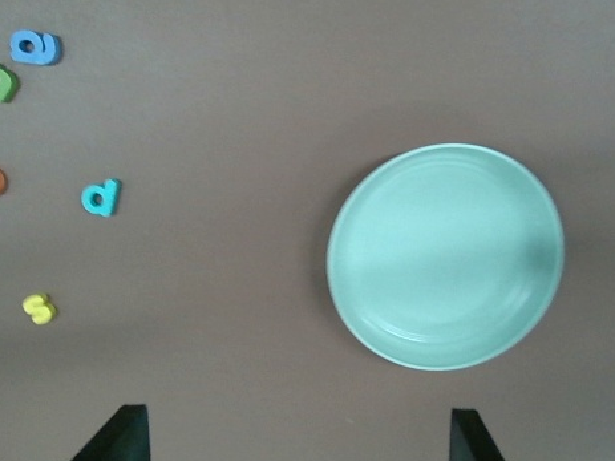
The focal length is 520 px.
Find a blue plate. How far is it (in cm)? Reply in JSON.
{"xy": [445, 257], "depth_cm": 44.8}
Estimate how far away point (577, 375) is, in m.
0.491
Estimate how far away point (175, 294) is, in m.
0.454
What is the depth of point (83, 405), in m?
0.477
